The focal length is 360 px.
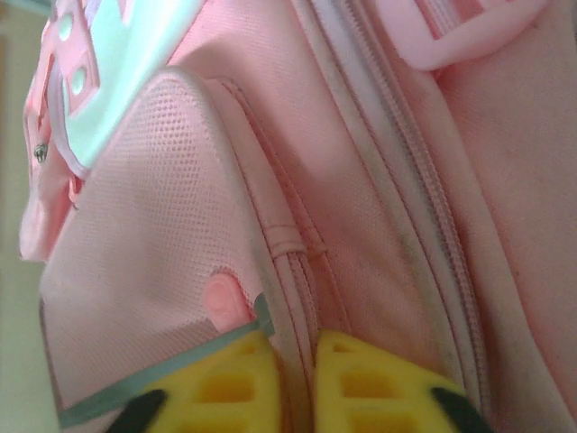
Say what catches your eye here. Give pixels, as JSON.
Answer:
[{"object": "bag", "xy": [378, 180]}]

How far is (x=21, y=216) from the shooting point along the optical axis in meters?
0.537

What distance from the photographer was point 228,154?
0.331 feet

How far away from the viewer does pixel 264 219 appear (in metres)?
0.096

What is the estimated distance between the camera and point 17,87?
53.5 cm

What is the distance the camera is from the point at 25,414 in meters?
0.545

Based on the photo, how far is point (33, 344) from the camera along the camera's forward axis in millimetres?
548

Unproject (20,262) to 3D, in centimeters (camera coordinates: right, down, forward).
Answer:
(-40.8, 6.4, 53.7)

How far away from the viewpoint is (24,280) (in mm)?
541

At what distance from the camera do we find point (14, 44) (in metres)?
0.533
